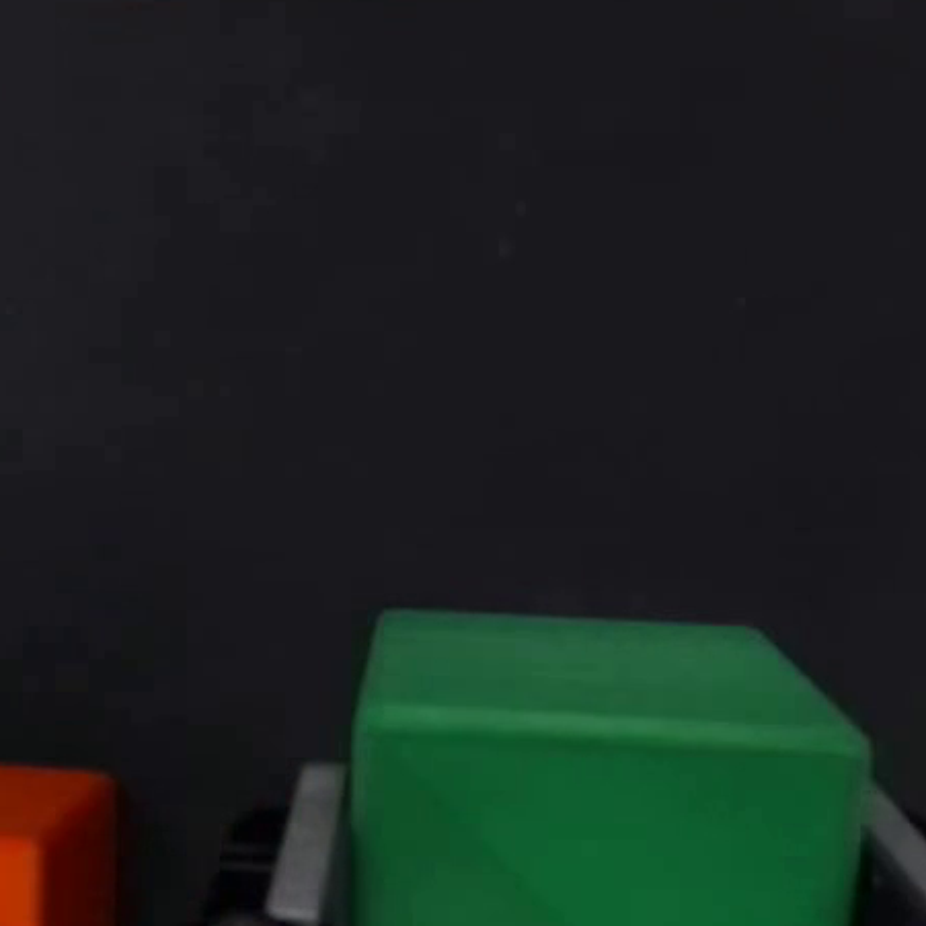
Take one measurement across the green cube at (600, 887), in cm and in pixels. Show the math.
Physical size ≈ 5.2 cm
Edges: (343, 866), (855, 909)
Size in the image = √((855 − 343)² + (909 − 866)²) = 514 px
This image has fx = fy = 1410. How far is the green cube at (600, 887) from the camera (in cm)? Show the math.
Depth = focal length × physical size ÷ size in the image = 1410 × 5.2 ÷ 514 = 14.3 cm
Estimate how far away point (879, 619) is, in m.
0.230
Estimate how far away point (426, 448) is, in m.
0.234
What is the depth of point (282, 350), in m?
0.234
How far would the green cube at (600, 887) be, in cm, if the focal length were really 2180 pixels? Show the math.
Depth = focal length × physical size ÷ size in the image = 2180 × 5.2 ÷ 514 = 22.1 cm
